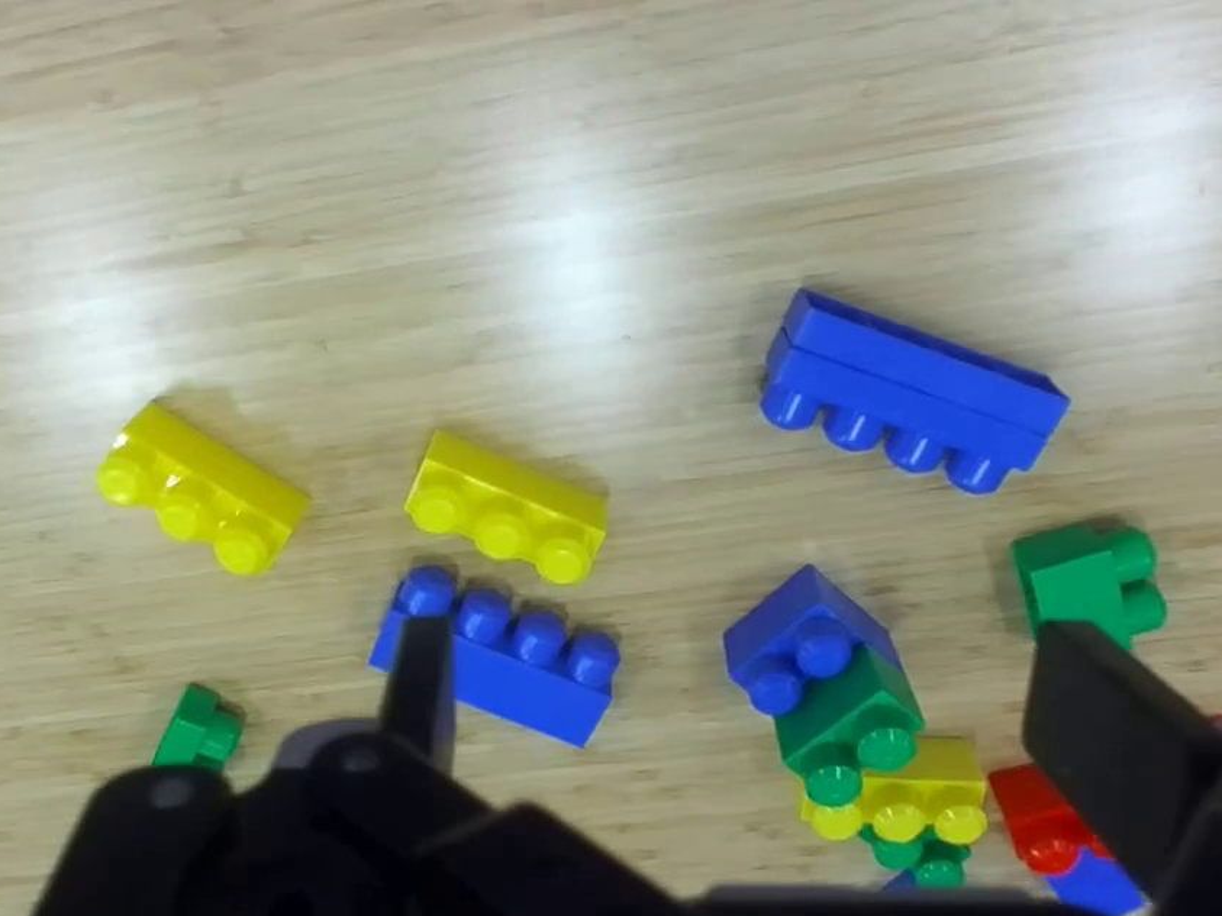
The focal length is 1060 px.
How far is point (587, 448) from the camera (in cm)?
53.7
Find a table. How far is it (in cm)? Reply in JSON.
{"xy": [318, 203], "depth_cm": 49.5}
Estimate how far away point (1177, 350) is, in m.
0.51
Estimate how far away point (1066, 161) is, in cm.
46.4
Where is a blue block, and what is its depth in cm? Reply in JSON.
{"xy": [913, 374], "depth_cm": 48.0}
